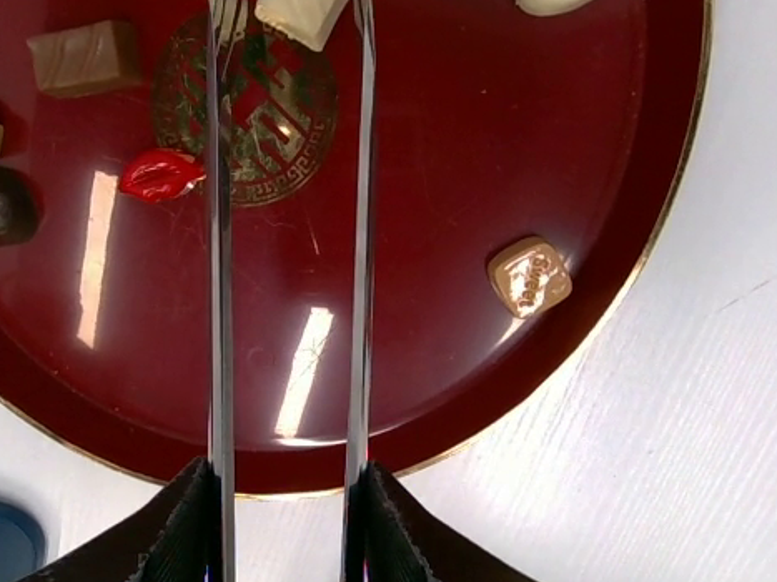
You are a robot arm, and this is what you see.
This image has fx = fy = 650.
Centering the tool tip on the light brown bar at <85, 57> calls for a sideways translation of 72 millimeters to the left.
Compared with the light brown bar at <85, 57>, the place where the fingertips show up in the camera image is lower.
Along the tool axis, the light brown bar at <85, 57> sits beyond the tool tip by 149 millimeters.
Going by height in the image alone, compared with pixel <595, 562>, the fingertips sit higher.
